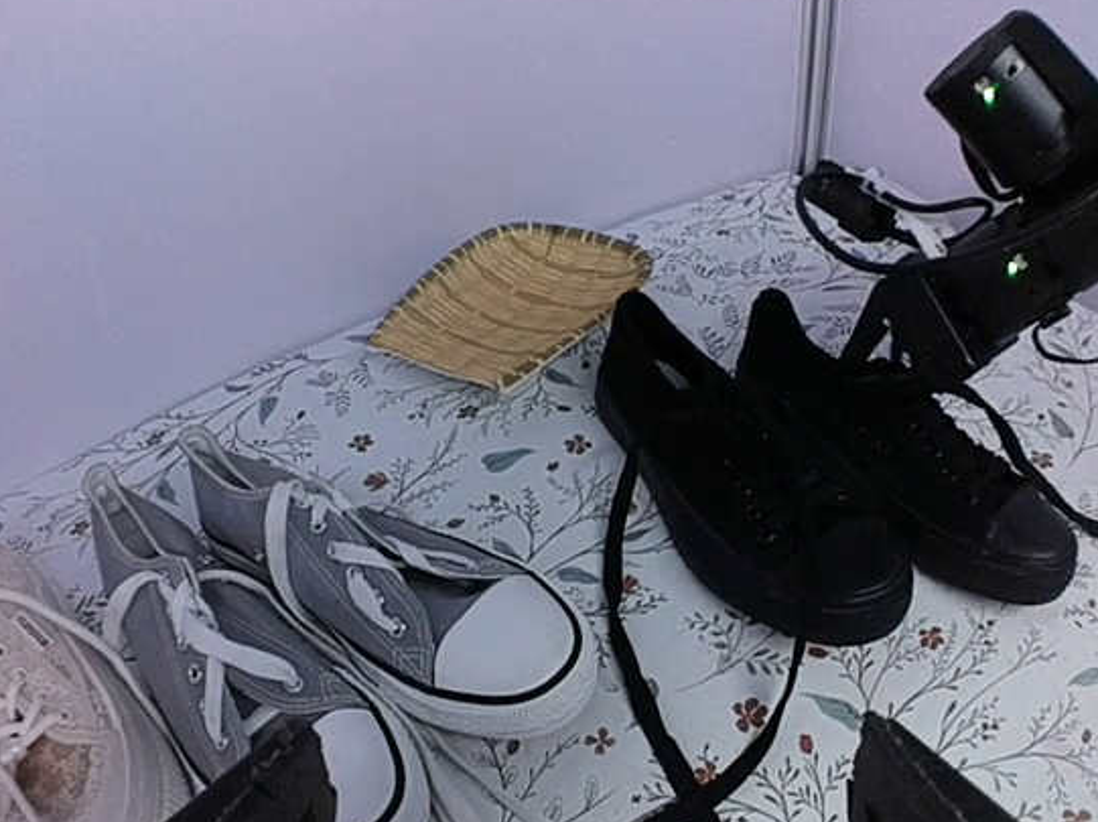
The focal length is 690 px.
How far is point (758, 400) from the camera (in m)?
0.375
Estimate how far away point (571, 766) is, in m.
0.273
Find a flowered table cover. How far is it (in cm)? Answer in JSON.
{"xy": [1092, 707], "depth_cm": 26.3}
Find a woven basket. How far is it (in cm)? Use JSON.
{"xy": [520, 291], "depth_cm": 56.1}
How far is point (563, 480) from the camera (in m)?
0.406
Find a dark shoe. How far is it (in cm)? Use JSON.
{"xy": [772, 520], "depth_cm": 31.8}
